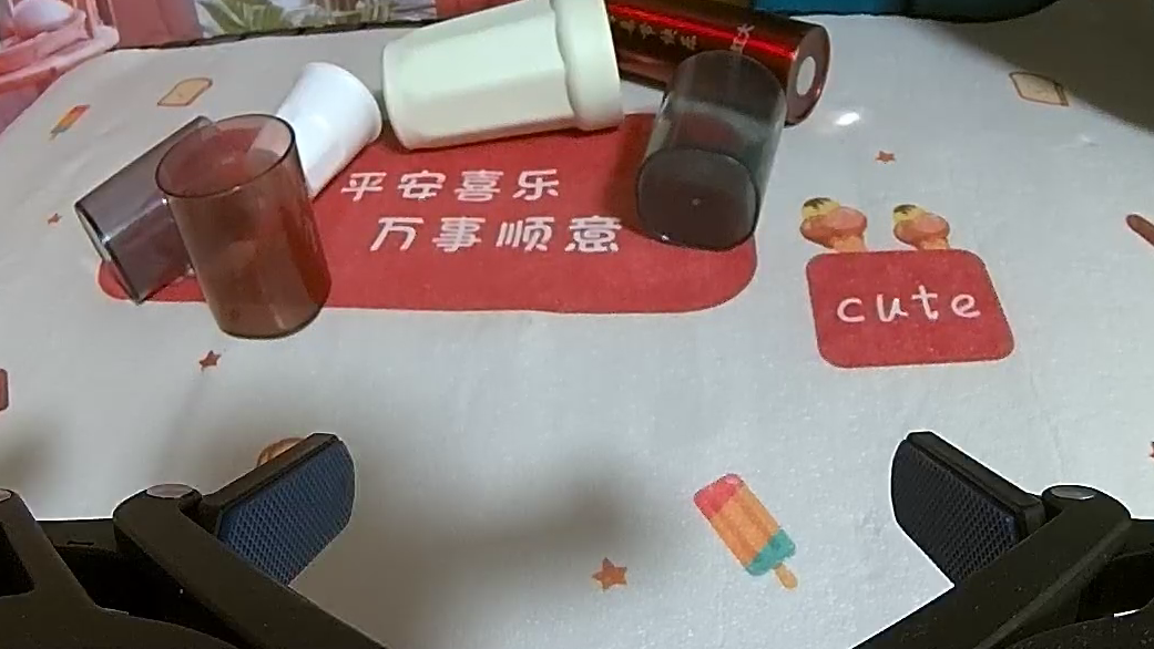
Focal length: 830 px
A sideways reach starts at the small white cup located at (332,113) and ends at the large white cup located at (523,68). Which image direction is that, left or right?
right
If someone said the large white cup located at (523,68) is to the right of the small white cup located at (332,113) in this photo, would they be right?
yes
